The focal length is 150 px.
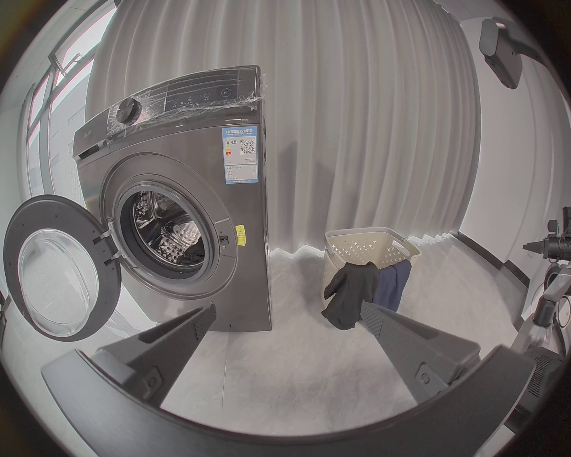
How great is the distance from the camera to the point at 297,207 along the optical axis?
92.3cm

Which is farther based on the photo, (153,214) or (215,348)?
(153,214)

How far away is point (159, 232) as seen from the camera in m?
0.603

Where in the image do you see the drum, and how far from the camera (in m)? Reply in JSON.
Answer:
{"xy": [166, 235], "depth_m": 0.640}

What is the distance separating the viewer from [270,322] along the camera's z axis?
0.534 m

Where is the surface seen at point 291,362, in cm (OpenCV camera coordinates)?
(2.5, 50.2, 46.2)

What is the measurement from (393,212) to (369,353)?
0.965 meters

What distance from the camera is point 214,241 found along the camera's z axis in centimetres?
36.4

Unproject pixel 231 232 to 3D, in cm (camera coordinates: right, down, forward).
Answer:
(-12.7, 1.2, 35.3)

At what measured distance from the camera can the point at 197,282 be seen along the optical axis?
0.416m

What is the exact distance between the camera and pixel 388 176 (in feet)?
2.874

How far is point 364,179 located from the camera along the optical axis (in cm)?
85.3

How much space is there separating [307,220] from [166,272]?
86.3 cm

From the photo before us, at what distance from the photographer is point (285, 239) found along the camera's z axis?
1037 millimetres

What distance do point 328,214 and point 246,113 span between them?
79.7 cm

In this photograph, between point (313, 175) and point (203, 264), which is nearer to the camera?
point (203, 264)

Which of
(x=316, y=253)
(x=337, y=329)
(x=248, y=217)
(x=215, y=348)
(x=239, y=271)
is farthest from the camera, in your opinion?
(x=316, y=253)

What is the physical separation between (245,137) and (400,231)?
4.673 feet
